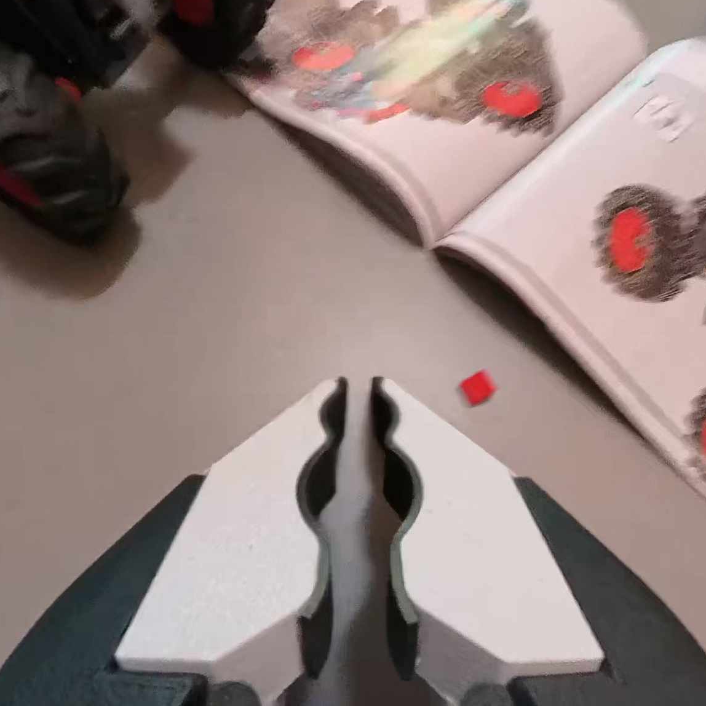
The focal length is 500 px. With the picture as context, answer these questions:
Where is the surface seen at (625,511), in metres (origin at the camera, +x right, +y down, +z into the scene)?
(0.083, 0.049, 0.143)

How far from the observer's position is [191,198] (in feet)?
0.61

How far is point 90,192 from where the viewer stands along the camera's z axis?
150 mm

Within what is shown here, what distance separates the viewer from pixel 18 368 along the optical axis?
0.16m

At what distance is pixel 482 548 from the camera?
7.5cm

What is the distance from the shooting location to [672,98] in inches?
7.33

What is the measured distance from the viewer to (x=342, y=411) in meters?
0.13

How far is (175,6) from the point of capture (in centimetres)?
19.1

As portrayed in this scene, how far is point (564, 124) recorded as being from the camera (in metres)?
0.20

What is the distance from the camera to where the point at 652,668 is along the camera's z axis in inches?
2.23
